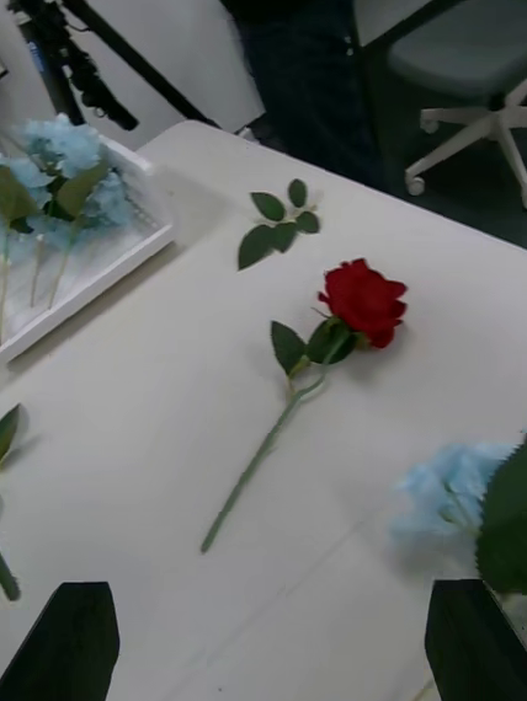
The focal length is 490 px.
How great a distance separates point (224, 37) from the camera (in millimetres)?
2244

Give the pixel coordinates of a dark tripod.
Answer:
(62, 47)

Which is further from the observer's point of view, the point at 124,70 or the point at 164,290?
the point at 124,70

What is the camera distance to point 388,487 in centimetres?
40.0

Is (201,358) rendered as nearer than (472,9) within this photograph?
Yes

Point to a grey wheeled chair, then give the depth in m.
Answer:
(499, 47), 1.279 m

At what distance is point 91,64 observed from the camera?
3.373ft

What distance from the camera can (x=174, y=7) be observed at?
6.793ft

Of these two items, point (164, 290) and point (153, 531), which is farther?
point (164, 290)

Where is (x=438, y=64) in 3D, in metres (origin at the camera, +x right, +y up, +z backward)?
(0.484, 0.791, -1.334)

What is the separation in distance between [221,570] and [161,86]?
1200 mm

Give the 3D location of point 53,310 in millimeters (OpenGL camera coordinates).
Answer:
(-285, 55, -655)

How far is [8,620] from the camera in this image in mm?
438

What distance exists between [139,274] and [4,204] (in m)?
0.222

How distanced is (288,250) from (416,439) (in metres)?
0.315

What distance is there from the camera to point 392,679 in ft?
1.049

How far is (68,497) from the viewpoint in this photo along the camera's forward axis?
1.649 ft

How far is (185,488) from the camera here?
1.519 ft

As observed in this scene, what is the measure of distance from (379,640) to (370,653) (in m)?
0.011
